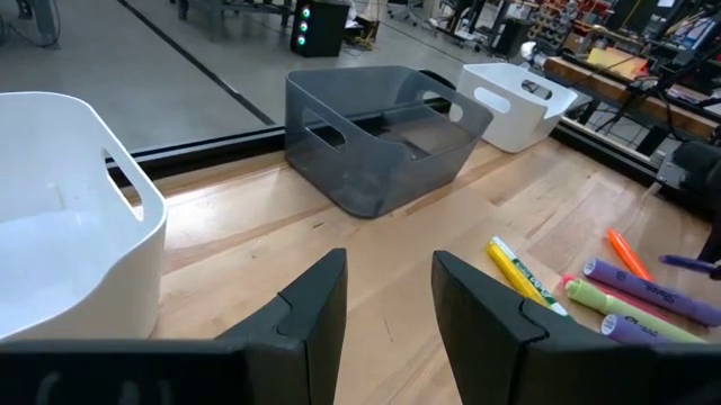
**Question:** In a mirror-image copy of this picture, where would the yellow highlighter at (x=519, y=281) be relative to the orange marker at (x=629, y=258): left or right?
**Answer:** Right.

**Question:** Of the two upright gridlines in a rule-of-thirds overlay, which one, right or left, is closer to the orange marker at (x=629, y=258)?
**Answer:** Right.

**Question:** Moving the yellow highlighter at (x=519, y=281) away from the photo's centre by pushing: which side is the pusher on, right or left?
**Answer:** Left.

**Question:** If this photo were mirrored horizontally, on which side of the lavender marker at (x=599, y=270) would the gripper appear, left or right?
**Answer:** Right.

